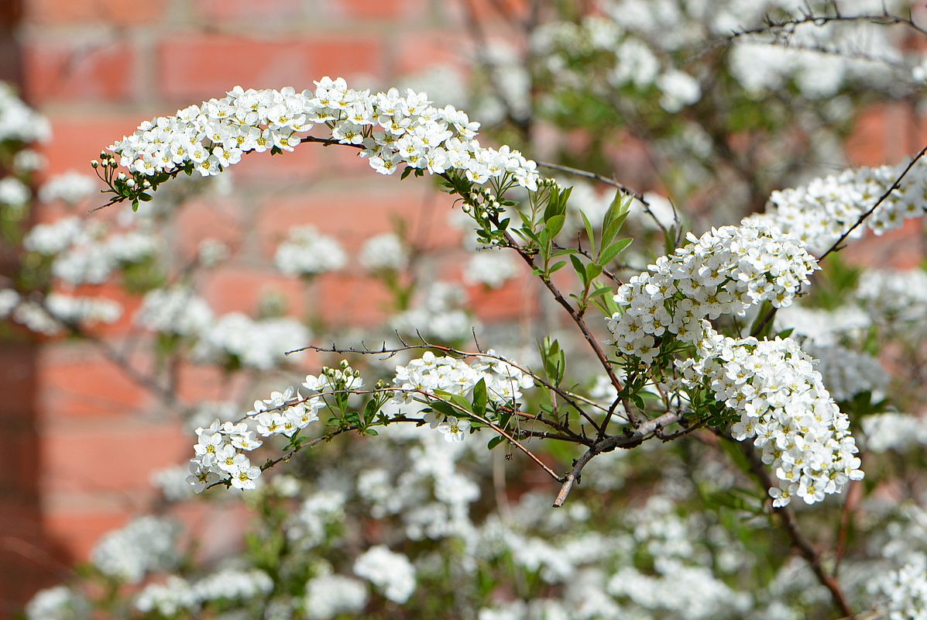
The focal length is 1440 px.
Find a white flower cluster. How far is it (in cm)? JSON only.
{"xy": [335, 111], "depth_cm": 53.5}
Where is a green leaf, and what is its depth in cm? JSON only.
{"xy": [615, 217], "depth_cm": 56.0}
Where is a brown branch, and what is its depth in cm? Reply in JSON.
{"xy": [612, 445], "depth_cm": 50.9}
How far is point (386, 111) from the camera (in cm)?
52.5
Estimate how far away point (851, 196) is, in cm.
60.7
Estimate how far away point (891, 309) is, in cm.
77.7
